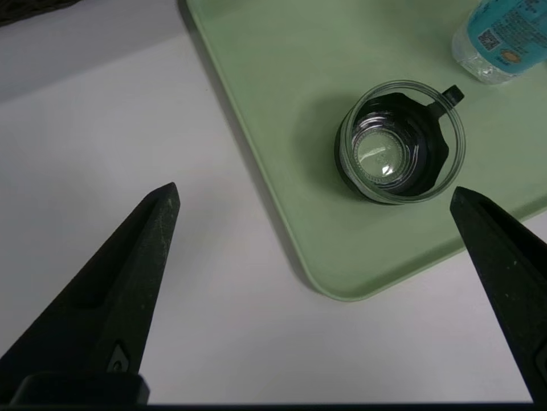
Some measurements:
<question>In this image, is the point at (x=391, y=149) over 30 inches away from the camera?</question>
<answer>Nope.</answer>
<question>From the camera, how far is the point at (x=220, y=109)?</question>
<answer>10.6 inches.</answer>
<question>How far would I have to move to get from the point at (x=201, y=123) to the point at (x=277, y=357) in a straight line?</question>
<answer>6.9 inches.</answer>
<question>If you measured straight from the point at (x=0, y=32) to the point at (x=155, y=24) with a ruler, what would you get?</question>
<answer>4.2 inches.</answer>
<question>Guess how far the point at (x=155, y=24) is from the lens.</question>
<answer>10.6 inches.</answer>
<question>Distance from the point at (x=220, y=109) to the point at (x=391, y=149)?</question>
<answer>5.1 inches.</answer>
